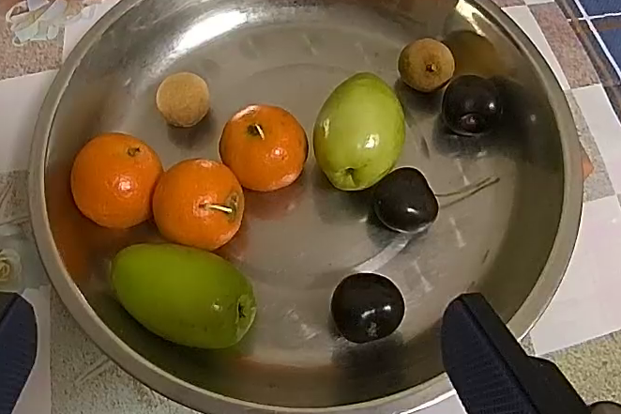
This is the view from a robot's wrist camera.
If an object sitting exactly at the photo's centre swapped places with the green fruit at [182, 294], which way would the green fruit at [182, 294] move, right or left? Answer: right
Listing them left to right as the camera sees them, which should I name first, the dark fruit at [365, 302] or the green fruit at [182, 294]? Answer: the green fruit
